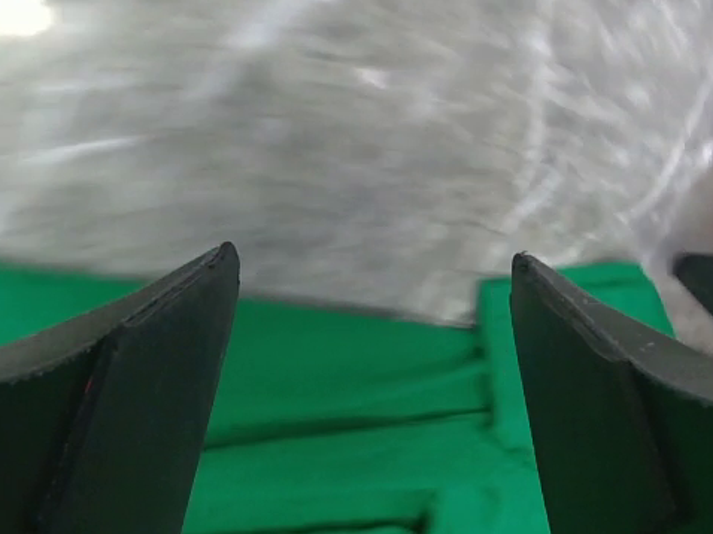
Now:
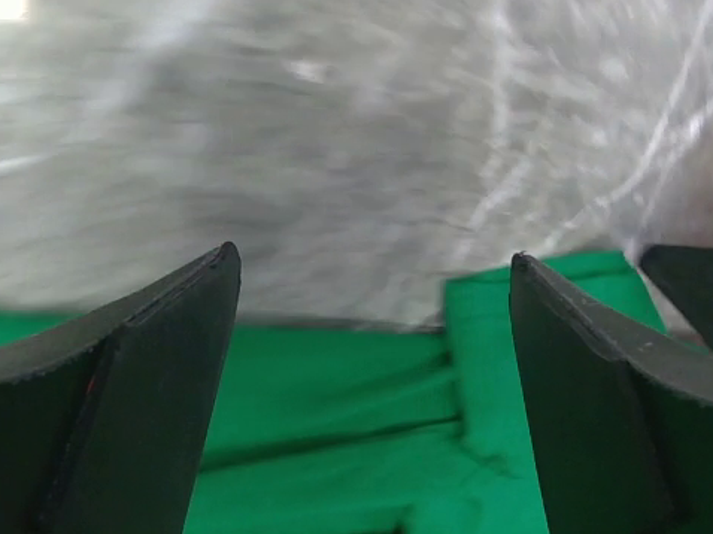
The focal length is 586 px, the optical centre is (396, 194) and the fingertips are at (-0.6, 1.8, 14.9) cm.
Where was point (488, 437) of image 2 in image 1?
[513, 429]
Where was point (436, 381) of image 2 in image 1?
[467, 372]
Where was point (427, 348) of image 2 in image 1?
[460, 341]
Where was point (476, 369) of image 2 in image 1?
[506, 363]
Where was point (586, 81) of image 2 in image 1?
[613, 104]
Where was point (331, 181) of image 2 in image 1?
[385, 179]
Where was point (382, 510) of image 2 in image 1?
[411, 494]
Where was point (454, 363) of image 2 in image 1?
[486, 357]
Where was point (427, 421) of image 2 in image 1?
[459, 410]
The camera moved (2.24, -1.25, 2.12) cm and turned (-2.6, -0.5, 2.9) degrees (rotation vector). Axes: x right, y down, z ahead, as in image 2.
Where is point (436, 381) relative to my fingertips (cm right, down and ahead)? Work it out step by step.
In image 1: (467, 372)
Lens distortion: small
Without the rotation = (467, 372) rotated by (2.6, 0.5, -2.9) degrees = (479, 340)
Shift in x = 479 − 436 = 43 px
Pixels from centre = 479 − 396 = 83 px
Depth = (focal length × move right − pixels from centre × move ahead) / shift = (586 × 2.24 − 83 × 2.12) / 43 = (1312.64 − 175.96) / 43 = 1136.68 / 43 = 26.4 cm
Right of the camera = (x − centre x) × depth / focal length = (436 − 396) × 26.4 / 586 = 1.8 cm
Down from the camera = (y − centre y) × depth / focal length = (381 − 194) × 26.4 / 586 = 8.4 cm
Offset = (right, down, depth) − fingertips = (1.8, 8.4, 26.4) − (-0.6, 1.8, 14.9) = (2.4, 6.6, 11.5) cm
Would closing now pinch that exact spot? no
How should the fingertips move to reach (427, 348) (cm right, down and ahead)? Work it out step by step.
In image 1: (460, 341)
Lens distortion: small
Without the rotation = (460, 341) rotated by (2.6, 0.5, -2.9) degrees = (471, 310)
Shift in x = 471 − 427 = 44 px
Pixels from centre = 471 − 396 = 75 px
Depth = (focal length × move right − pixels from centre × move ahead) / shift = (586 × 2.24 − 75 × 2.12) / 44 = (1312.64 − 159) / 44 = 1153.64 / 44 = 26.2 cm
Right of the camera = (x − centre x) × depth / focal length = (427 − 396) × 26.2 / 586 = 1.4 cm
Down from the camera = (y − centre y) × depth / focal length = (348 − 194) × 26.2 / 586 = 6.9 cm
Offset = (right, down, depth) − fingertips = (1.4, 6.9, 26.2) − (-0.6, 1.8, 14.9) = (2.0, 5.1, 11.3) cm
Would closing now pinch that exact spot? no
